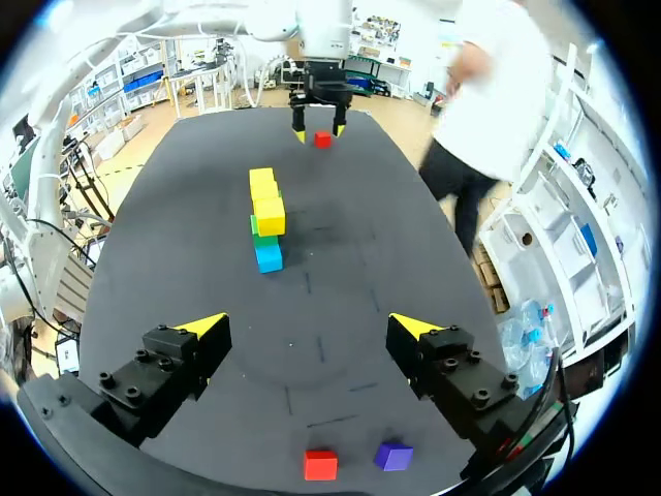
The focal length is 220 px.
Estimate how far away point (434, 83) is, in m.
2.779
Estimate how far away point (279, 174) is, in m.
0.408
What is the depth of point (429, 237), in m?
0.350
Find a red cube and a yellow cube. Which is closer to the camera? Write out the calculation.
Red cube: pixel (322, 138), depth ≈ 46.7 cm
Yellow cube: pixel (270, 211), depth ≈ 22.8 cm
Compare the depths: 22.8 < 46.7
Answer: yellow cube
